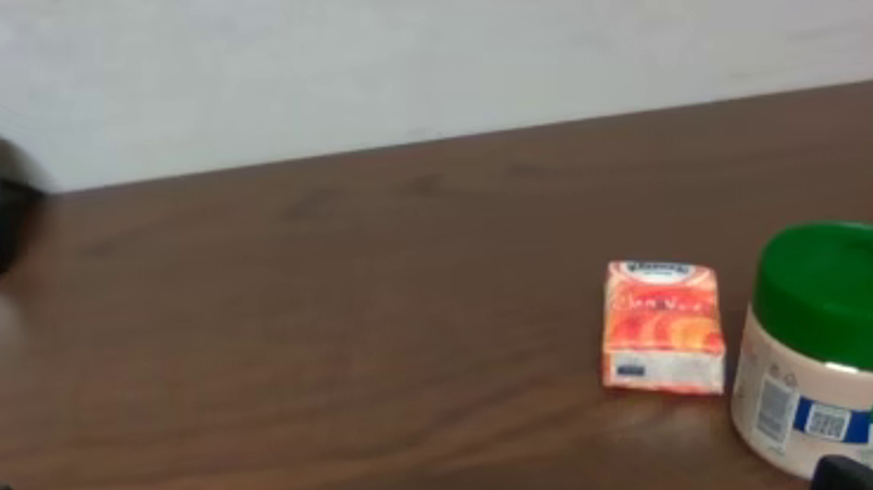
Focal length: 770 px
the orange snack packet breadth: 51 millimetres.
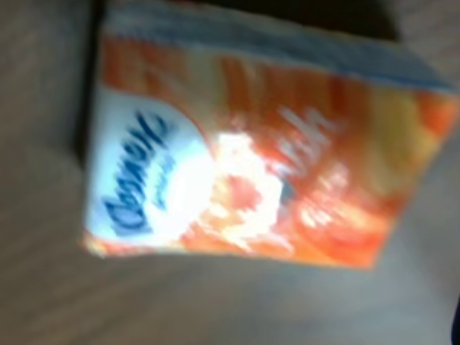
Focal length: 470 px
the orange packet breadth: 71 millimetres.
